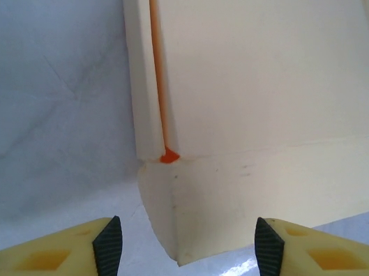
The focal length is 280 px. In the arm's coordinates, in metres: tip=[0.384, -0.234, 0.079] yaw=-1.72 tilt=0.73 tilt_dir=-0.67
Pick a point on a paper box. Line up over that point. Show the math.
Paper box: pixel (260, 93)
Going straight down, the gripper lands at: (178, 227)
Gap right in the picture ≈ 0.040 m
Gap up in the picture ≈ 0.056 m
Picture right, in the arm's axes = (cos(yaw), sin(yaw)) = (cos(-1.72), sin(-1.72)) = (-0.149, -0.989)
Picture up, in the arm's axes = (-sin(yaw), cos(yaw)) = (0.989, -0.149)
Move = gap right × picture right + gap up × picture up = 0.040 × (-0.149, -0.989) + 0.056 × (0.989, -0.149) = (0.049, -0.048) m
Goal = tip + move = (0.384, -0.234) + (0.049, -0.048) = (0.433, -0.282) m
Length of the move = √(0.049² + (-0.048)²) = 0.069 m
Already lined up (within 0.02 m)? 0.069 ≥ 0.02, so no
